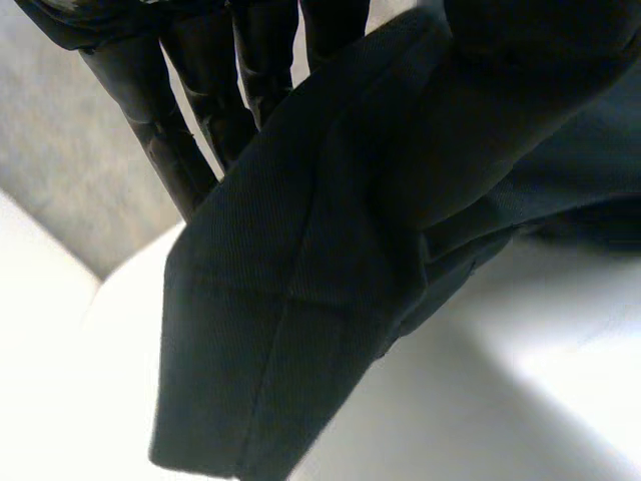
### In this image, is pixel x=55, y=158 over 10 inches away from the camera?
Yes

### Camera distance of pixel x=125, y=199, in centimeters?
59.7 centimeters

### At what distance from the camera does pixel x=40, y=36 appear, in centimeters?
49.7 centimeters

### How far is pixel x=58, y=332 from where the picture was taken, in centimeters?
46.1 centimeters

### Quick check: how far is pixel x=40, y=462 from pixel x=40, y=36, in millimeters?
495 millimeters

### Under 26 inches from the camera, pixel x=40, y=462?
Yes

